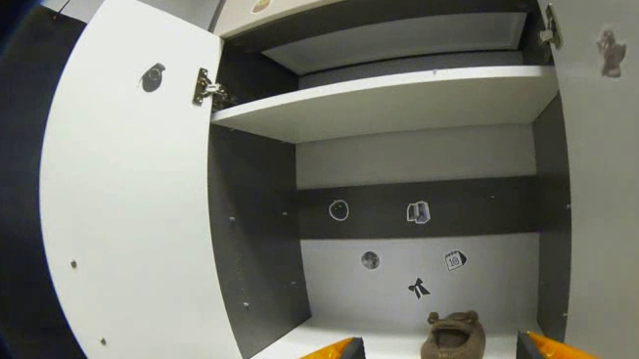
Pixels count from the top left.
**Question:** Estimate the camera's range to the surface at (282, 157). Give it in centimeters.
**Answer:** Somewhere near 66.9 centimeters.

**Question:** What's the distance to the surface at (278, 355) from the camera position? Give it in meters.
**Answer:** I'd say 0.495 meters.

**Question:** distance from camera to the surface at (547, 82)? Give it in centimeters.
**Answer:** Maybe 27.8 centimeters.

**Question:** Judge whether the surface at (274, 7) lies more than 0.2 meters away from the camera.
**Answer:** yes

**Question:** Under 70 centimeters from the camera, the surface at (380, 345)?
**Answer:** yes

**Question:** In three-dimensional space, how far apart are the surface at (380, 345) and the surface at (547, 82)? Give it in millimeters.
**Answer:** Close to 556 millimeters.

